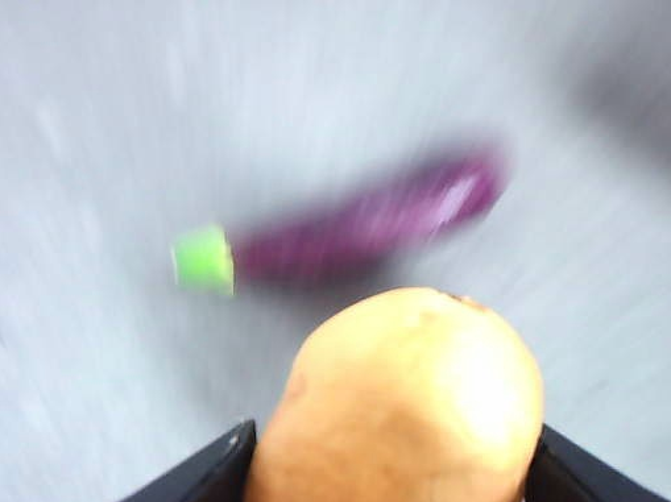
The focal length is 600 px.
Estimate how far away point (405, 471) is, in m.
0.093
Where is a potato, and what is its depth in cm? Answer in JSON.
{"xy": [397, 461], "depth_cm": 9.4}
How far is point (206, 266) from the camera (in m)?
0.320
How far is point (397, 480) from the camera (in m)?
0.093
